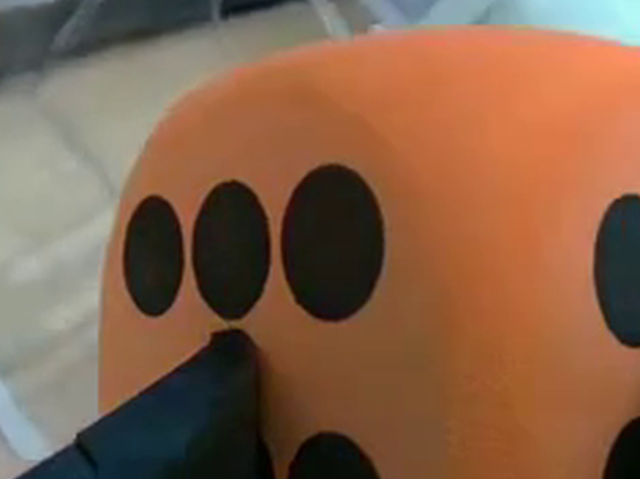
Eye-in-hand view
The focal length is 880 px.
(1) Depth-wise, which is further back, pixel 31,357 or pixel 434,447?
Solution: pixel 31,357
(2) Find which of the held orange die @ 442,347 and pixel 137,210 lies farther from the camera.
Solution: pixel 137,210
(3) Estimate depth: pixel 123,420.
Solution: 3.2 inches
(4) Less than 2 inches from the camera: is that where pixel 548,450 is?
Solution: no
